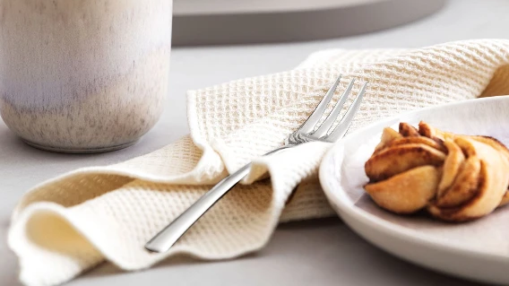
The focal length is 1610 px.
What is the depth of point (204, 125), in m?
0.66
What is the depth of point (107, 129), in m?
0.66
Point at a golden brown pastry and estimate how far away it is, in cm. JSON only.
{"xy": [442, 174], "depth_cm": 57.6}
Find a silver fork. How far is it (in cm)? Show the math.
Pixel: (293, 140)
Opposite edges: (144, 247), (365, 90)
Size in the image = √((365 − 144)² + (247 − 90)²) = 271 px
Physical size ≈ 10.1 cm
Depth = focal length × physical size ÷ size in the image = 1610 × 10.1 ÷ 271 = 60.0 cm
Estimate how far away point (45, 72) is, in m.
0.65
